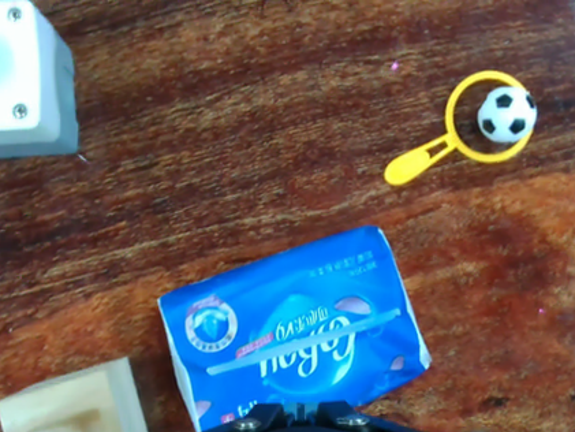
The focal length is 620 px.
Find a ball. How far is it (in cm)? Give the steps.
Position in the image: (508, 110)
Edge pixels: (507, 86), (507, 142)
Size in pixels = 142 − 86 = 56 px
Physical size ≈ 3.5 cm
Depth = focal length × physical size / size in pixels = 620 × 3.5 / 56 = 38.8 cm
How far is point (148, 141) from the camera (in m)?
0.406
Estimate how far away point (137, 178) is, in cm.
40.4
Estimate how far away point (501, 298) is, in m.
0.419
